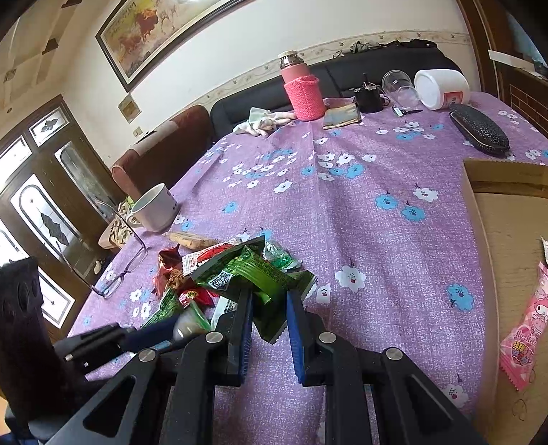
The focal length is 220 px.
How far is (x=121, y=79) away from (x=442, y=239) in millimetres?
2743

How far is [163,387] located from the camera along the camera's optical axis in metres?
0.06

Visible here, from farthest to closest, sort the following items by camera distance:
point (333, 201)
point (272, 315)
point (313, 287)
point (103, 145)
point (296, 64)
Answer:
point (103, 145), point (296, 64), point (333, 201), point (313, 287), point (272, 315)

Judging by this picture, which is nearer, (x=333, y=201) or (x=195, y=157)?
(x=333, y=201)

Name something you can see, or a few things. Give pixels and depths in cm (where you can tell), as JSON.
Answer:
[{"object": "black case", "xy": [480, 130]}, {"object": "green snack packet", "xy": [259, 277], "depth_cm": 11.6}, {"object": "open cardboard box", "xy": [504, 176]}, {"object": "pink snack", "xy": [525, 334]}, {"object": "white jar", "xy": [442, 88]}]

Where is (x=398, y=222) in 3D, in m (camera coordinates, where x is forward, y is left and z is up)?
(0.182, -0.115, 0.002)

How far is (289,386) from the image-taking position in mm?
119

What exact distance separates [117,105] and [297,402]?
9.607 ft

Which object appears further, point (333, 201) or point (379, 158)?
point (379, 158)

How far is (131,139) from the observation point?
7.145ft

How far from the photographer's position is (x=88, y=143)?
2250 mm

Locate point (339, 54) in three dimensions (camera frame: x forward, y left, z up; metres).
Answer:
(1.158, -0.460, 1.180)

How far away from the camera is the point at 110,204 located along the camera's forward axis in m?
2.61

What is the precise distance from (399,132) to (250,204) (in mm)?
273

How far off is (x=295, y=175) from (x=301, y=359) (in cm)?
27.2

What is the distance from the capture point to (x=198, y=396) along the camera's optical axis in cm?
4.6

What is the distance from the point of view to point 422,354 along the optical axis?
0.322ft

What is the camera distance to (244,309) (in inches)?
3.75
